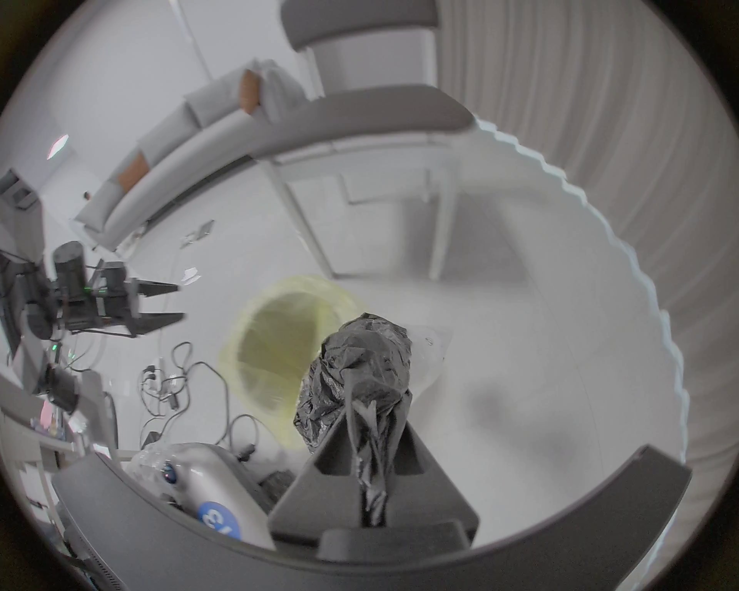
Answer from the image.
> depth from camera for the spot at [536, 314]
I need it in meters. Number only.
0.489
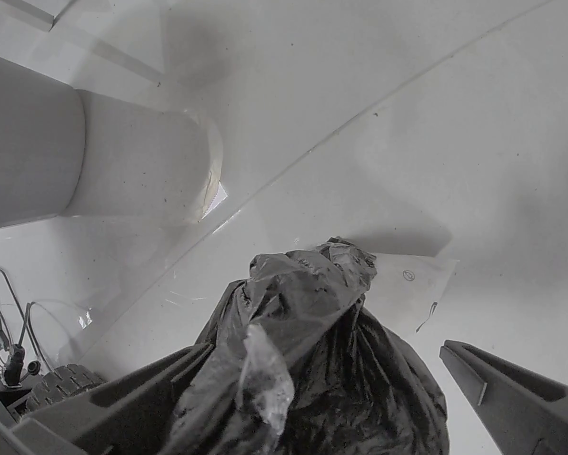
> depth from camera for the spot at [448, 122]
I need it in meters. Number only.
0.167
